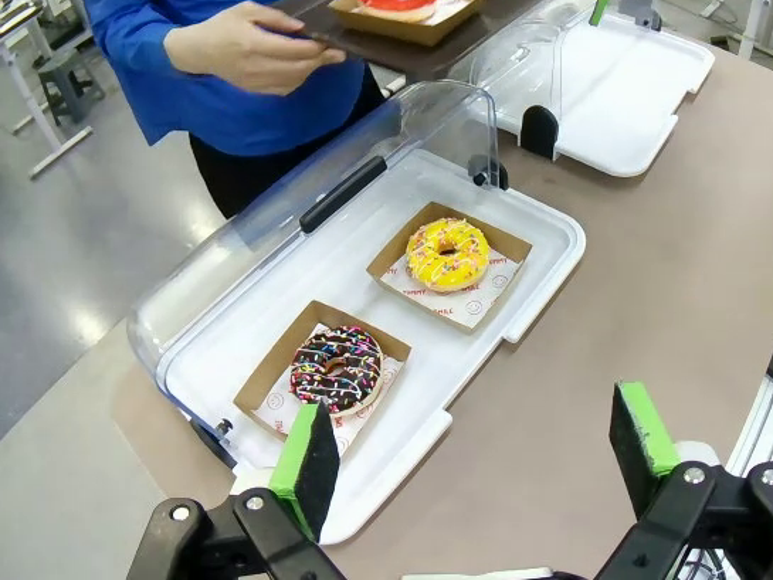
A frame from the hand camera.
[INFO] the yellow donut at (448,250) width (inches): 3.5
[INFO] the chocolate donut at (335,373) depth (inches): 18.6
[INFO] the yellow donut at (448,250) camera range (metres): 0.583
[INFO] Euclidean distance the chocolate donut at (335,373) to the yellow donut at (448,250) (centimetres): 19.4
